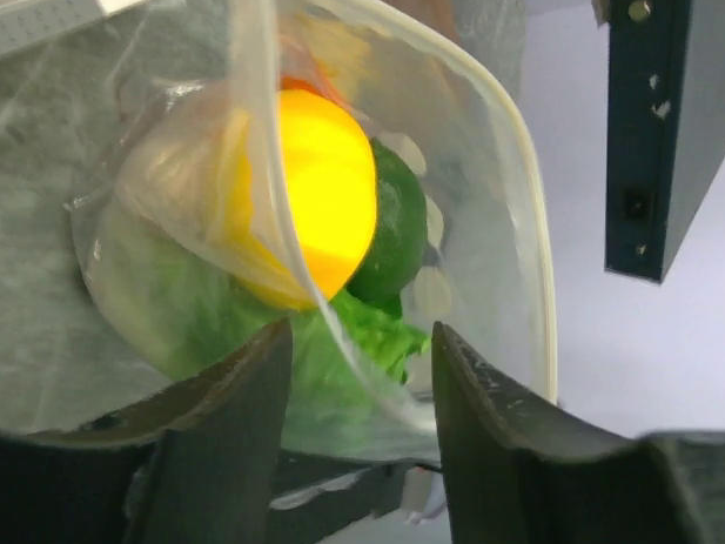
The estimated depth of the surface at x=650, y=326 from the camera is 77cm.
Taking depth into account, the surface at x=33, y=311 and the surface at x=682, y=60 are 37cm apart.
The surface at x=40, y=333 appears at a camera distance of 26cm.
From the lens, the surface at x=497, y=523 is about 6cm away.
Relative to the camera, the surface at x=38, y=371 sits at a depth of 26cm.
Given the surface at x=33, y=311 and the surface at x=107, y=429, the farther one from the lens is the surface at x=33, y=311.
The scene depth at the surface at x=682, y=60 is 27cm.
The distance from the surface at x=107, y=429 to the surface at x=497, y=523 is 5cm.
